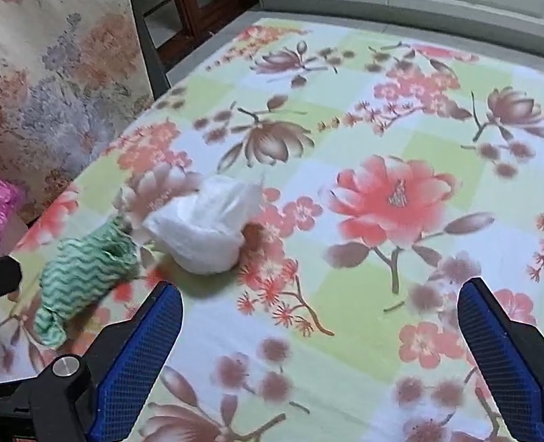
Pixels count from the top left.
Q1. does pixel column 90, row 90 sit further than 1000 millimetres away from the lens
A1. no

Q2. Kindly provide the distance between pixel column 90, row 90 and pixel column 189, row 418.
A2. 534 millimetres

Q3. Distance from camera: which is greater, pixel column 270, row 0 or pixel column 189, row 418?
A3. pixel column 270, row 0

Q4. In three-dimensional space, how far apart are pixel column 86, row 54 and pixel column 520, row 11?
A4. 1449 millimetres

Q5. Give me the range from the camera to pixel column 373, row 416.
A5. 163 millimetres

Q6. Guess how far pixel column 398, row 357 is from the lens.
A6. 178 millimetres

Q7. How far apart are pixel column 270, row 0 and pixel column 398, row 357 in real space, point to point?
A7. 1967 millimetres

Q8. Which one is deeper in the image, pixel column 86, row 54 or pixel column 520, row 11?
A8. pixel column 520, row 11

